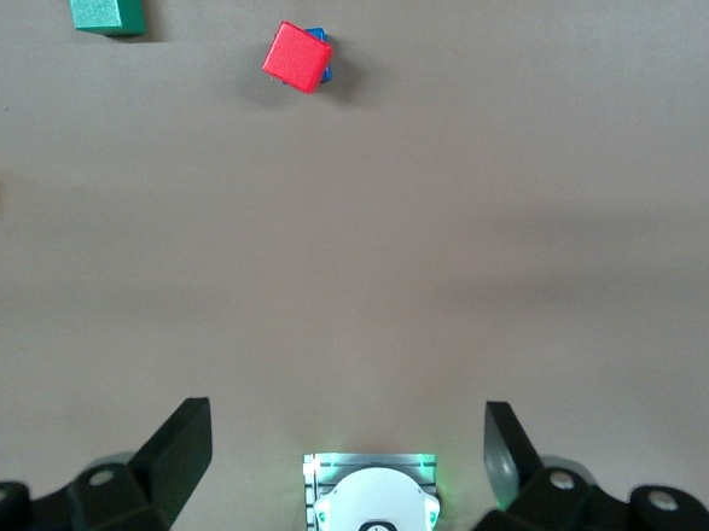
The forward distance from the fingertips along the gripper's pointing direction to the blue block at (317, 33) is 33.7 centimetres.
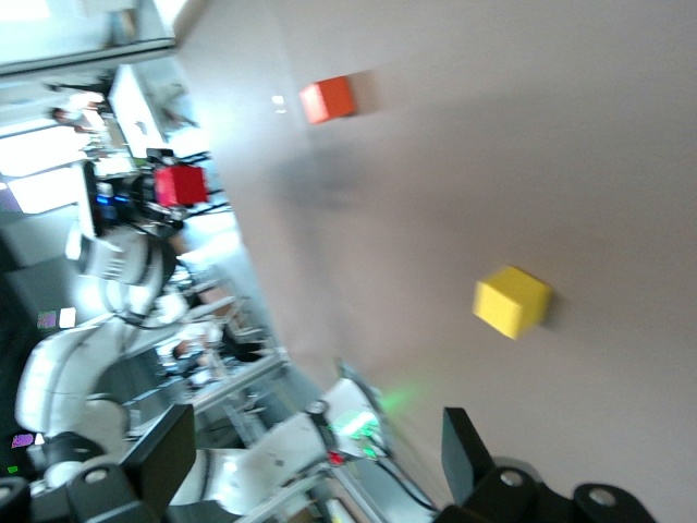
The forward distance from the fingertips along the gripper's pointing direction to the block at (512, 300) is 25.9 centimetres.
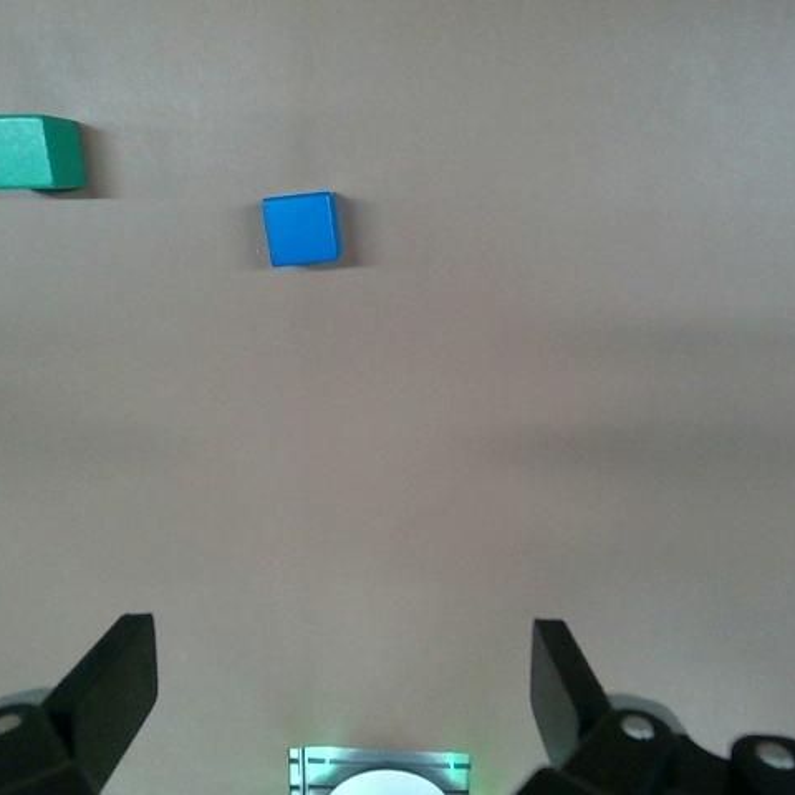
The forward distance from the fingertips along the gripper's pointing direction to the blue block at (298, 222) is 32.5 centimetres.
